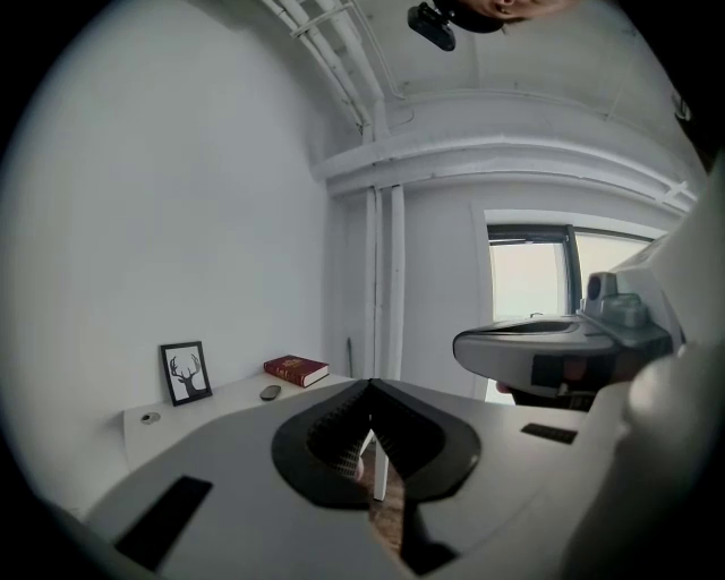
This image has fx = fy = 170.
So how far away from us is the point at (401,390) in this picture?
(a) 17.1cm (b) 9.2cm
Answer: b
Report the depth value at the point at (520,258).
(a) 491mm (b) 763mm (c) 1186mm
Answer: c
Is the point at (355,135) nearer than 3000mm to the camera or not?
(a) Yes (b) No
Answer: a
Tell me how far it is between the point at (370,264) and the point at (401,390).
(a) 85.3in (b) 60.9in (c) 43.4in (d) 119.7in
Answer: c
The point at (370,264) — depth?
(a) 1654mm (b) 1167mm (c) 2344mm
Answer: b
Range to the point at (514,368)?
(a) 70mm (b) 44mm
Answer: a
